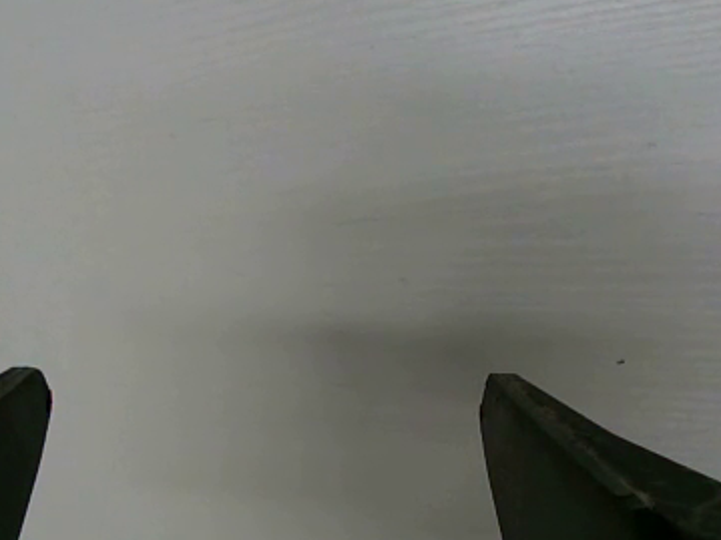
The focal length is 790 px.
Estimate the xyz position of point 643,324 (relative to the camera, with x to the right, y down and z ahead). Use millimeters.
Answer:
(85, 17, 246)

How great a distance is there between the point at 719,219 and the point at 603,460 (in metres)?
0.156

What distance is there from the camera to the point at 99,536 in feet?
1.085

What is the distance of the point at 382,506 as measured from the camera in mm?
287

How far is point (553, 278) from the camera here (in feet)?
0.823

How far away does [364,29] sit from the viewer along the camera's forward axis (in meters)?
0.248

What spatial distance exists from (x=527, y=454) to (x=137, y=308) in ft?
0.677

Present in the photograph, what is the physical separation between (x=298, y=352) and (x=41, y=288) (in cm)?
11.2

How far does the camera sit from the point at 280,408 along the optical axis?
29.0 centimetres

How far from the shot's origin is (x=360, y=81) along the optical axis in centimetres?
25.3

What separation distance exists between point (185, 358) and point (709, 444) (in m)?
0.181

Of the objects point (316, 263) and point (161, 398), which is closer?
point (316, 263)

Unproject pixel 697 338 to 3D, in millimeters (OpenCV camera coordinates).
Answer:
(100, 21, 243)

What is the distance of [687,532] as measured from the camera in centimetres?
7.6

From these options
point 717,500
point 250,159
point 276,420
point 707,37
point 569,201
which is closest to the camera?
point 717,500

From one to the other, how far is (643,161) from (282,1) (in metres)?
0.121

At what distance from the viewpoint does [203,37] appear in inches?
10.37

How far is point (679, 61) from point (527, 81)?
4.1 centimetres

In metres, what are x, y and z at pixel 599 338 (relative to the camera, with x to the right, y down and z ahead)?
(0.073, 0.021, 0.251)

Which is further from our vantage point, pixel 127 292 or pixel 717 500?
pixel 127 292

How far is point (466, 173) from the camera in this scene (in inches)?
9.86

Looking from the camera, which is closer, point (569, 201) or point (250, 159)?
point (569, 201)

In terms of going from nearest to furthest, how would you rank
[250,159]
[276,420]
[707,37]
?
[707,37]
[250,159]
[276,420]
